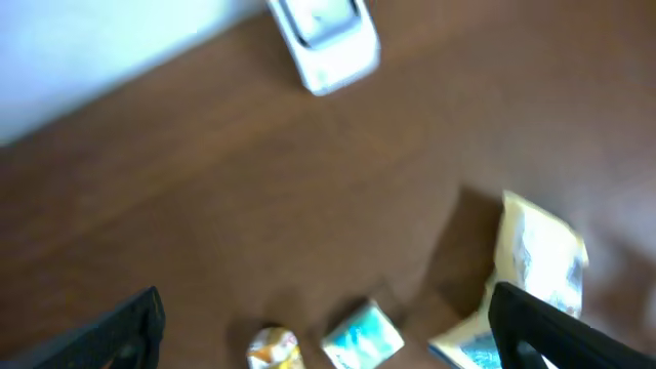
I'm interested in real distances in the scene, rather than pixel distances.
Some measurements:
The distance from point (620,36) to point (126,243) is 661 mm.
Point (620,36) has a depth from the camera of 409 mm.
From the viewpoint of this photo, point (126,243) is 403 mm away.
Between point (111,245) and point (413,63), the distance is 436 mm.
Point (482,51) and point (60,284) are 593 mm apart.
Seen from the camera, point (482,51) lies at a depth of 413 mm.
